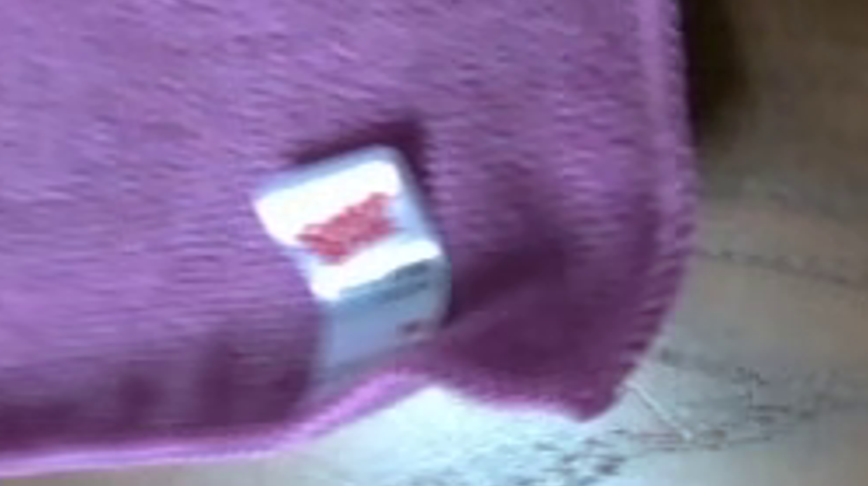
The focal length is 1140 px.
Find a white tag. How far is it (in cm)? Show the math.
Location: (341, 208)
Edge pixels: (328, 163), (391, 352)
Size in pixels = sqrt((391 - 328)^2 + (352 - 163)^2) = 199 px
Actual size: about 2.8 cm
Depth = focal length * actual size / size in pixels = 1140 * 2.8 / 199 = 16.0 cm
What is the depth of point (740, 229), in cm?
15.1
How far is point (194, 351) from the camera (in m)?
0.172
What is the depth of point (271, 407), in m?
0.168
